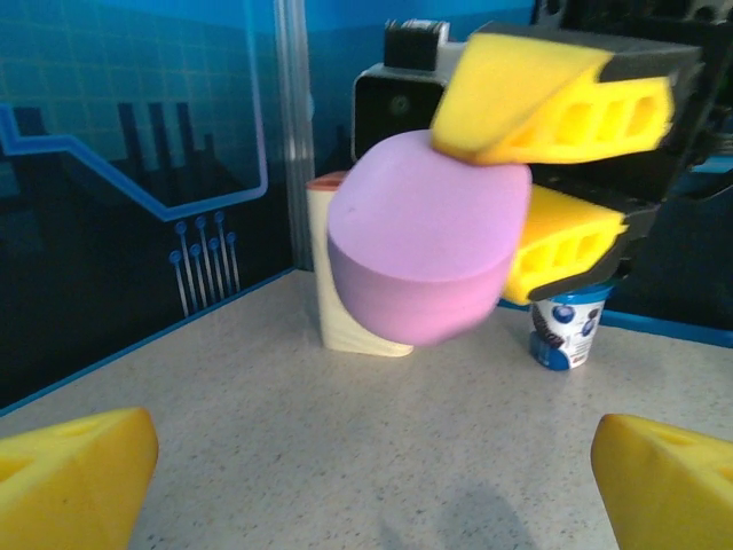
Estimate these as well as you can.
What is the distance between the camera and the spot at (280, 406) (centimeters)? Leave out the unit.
45.1

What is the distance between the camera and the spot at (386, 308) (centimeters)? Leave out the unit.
8.7

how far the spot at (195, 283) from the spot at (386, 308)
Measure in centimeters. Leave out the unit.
65.6

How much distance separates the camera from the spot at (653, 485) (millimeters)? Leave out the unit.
74

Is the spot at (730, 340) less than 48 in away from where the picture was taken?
Yes.

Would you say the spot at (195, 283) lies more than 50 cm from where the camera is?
Yes.

